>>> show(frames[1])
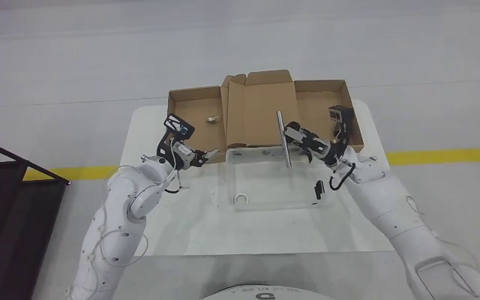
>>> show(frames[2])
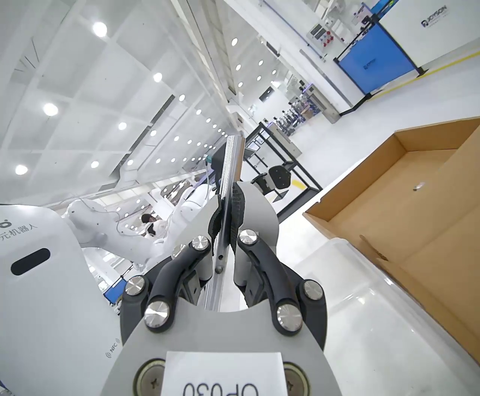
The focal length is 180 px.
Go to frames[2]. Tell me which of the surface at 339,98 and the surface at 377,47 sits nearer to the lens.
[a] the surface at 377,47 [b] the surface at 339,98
a
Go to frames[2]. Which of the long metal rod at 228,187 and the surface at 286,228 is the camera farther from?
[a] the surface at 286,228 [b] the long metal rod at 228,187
a
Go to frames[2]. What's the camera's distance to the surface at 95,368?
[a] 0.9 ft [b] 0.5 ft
a
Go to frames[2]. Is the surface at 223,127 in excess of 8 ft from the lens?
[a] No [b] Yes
b
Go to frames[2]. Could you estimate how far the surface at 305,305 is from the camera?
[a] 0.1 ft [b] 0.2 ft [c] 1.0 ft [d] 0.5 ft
b
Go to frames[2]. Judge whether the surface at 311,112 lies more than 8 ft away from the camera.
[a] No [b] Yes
b
